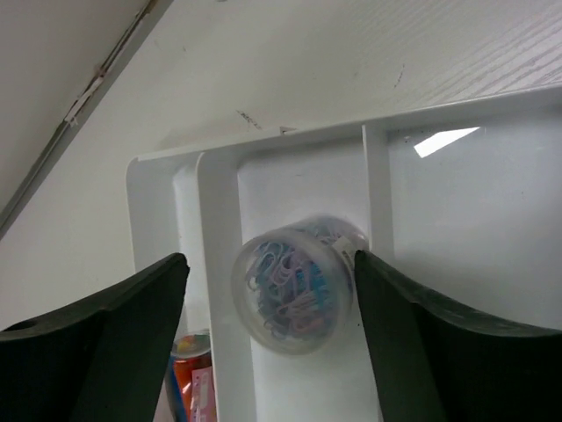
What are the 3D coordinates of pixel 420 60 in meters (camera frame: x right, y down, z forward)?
(0.066, -0.074, 0.166)

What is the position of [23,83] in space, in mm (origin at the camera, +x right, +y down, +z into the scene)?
(-241, -121, 319)

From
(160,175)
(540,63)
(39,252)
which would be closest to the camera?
(540,63)

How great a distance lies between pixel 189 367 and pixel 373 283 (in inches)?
6.18

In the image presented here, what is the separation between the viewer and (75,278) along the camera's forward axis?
0.387 metres

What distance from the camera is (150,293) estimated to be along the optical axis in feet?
0.350

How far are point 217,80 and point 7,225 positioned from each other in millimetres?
445

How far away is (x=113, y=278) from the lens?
340 mm

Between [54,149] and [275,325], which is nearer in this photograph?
[275,325]

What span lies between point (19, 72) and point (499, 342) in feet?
1.310

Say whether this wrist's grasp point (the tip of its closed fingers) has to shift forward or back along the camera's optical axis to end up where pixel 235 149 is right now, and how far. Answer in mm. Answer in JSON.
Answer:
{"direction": "forward", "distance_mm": 45}

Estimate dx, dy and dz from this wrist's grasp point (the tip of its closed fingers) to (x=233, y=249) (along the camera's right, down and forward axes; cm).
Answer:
(-2.7, 0.4, 7.9)

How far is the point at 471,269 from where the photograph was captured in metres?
0.159

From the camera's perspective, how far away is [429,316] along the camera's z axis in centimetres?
7.8

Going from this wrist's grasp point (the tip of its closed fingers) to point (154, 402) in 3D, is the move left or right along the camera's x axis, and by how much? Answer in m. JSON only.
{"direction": "left", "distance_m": 0.036}

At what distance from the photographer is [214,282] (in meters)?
0.216

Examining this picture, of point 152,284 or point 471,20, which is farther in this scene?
point 471,20

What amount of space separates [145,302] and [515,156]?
0.508 feet

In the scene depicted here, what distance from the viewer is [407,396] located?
87mm

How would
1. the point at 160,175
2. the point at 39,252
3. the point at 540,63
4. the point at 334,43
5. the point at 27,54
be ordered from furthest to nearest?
the point at 39,252, the point at 27,54, the point at 160,175, the point at 334,43, the point at 540,63

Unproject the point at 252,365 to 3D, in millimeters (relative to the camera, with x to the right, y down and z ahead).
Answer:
(-21, 105, 240)

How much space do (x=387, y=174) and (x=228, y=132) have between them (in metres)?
0.117

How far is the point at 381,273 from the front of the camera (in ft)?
0.366

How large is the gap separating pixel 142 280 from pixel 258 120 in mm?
144

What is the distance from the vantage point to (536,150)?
141 mm

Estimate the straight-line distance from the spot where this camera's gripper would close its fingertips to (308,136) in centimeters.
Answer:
6.5

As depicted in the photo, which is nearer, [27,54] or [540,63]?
[540,63]
